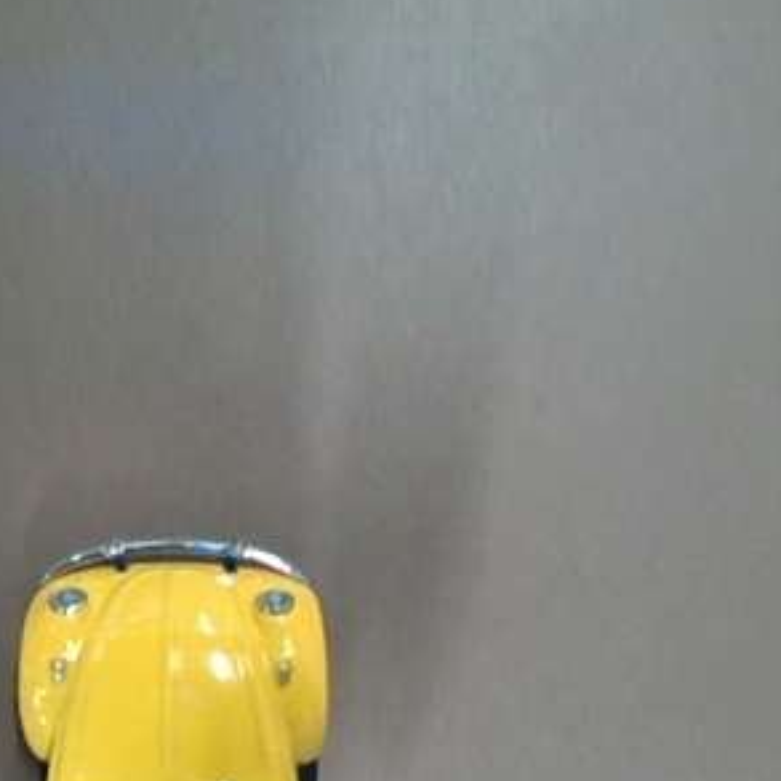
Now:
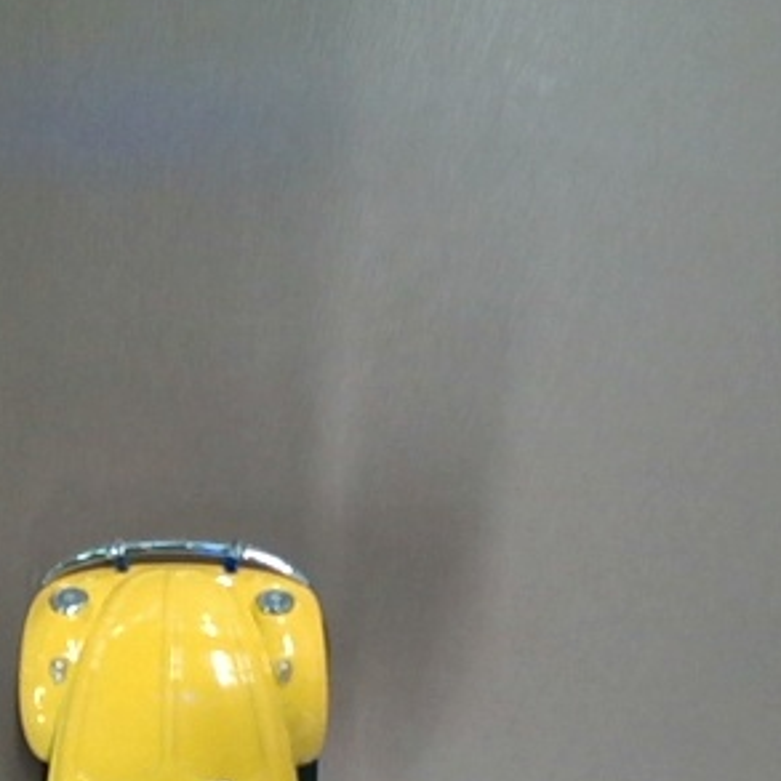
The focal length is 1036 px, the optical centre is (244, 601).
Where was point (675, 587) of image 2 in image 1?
out of view
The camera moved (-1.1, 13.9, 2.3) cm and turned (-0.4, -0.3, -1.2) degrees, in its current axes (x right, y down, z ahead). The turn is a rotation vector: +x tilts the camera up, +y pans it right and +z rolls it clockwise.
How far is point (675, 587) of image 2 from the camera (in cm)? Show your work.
Same point in image 1: out of view, so can't triangulate
Depth by eye ≈ 16.7 cm
